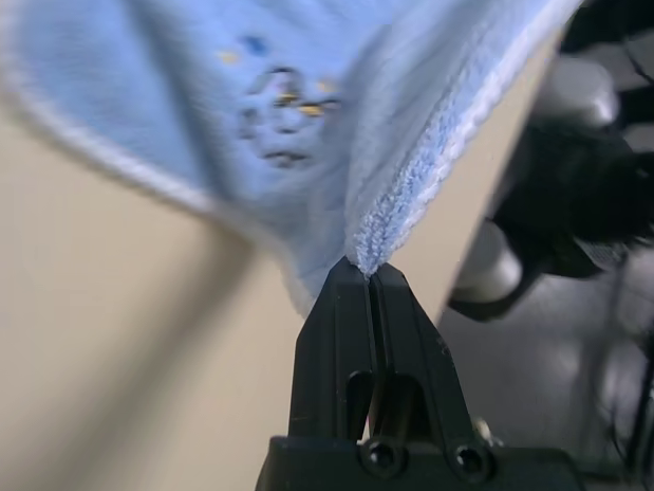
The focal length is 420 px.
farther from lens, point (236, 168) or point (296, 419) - point (236, 168)
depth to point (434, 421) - 7.2 cm
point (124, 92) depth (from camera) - 16.6 cm
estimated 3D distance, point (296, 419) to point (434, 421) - 2.4 cm
